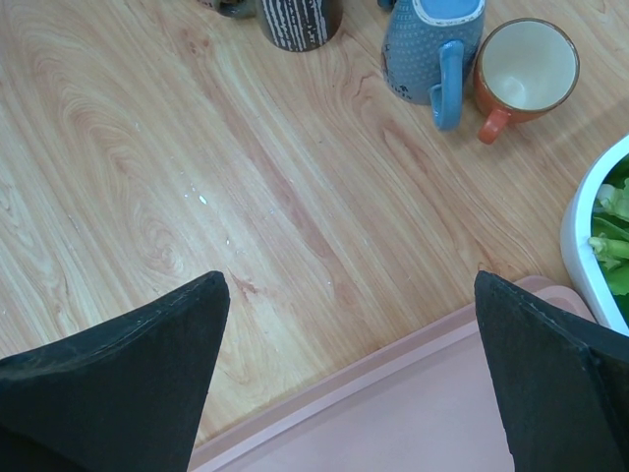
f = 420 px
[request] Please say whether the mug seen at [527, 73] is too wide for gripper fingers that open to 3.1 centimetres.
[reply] yes
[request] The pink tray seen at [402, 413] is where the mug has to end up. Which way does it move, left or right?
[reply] left
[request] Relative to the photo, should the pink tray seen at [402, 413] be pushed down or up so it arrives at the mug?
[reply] up
